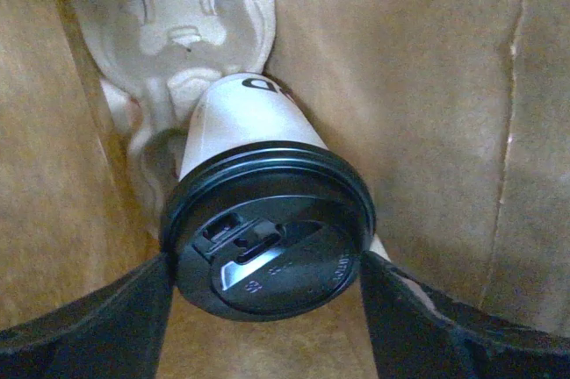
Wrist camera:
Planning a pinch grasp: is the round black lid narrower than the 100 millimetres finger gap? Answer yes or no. Yes.
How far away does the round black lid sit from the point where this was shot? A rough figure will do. About 135 millimetres.
